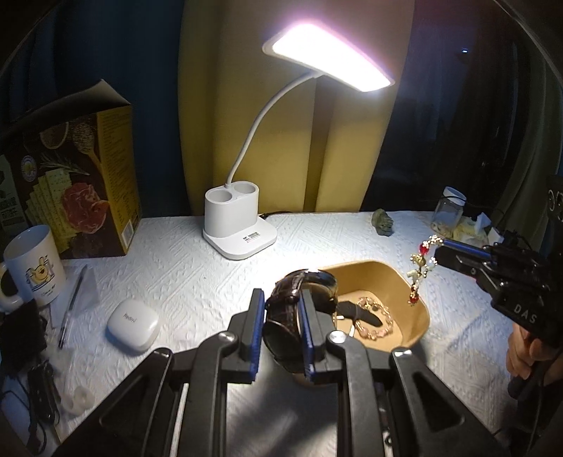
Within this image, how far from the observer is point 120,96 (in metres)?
0.186

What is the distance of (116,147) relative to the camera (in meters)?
0.214

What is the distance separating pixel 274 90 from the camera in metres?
0.262

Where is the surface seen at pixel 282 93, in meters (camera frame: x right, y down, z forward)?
(0.004, -0.155, 0.191)

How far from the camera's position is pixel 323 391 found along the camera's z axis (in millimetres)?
170

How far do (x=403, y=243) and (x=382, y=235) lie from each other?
0.158ft

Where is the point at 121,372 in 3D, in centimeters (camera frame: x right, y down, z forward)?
(-15.8, 13.4, 14.3)

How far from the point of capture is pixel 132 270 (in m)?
0.252

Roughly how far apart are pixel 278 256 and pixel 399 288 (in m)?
0.179

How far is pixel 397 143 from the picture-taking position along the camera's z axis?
46.2 centimetres

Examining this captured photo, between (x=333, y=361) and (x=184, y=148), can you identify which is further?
(x=184, y=148)

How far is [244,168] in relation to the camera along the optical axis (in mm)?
345

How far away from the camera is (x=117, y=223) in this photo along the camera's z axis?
9.46 inches

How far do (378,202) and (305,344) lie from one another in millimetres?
542

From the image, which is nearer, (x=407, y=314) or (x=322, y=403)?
(x=322, y=403)

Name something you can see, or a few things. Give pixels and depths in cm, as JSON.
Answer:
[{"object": "wristwatch", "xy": [303, 285], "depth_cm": 12.6}, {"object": "tan tray", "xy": [421, 318], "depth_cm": 19.3}]

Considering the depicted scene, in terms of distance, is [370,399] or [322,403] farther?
[322,403]

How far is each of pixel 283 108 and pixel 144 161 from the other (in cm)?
25.6
